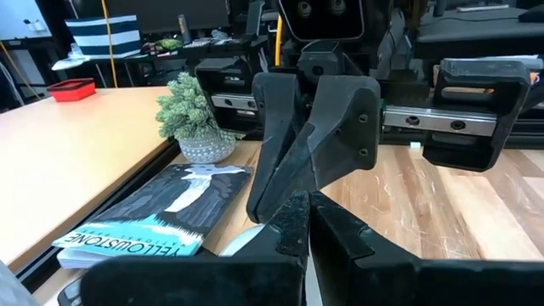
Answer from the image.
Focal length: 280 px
(1) How much distance separates the camera from the spot at pixel (54, 45)? Tell me briefly.
Solution: Its depth is about 3.316 m.
(2) distance camera the spot at pixel (424, 98)
Tell me briefly.
Solution: 0.143 m, roughly.
(3) Relative to the camera, is the spot at pixel (352, 46) farther off than the spot at pixel (265, 148)? True or false?
Solution: true
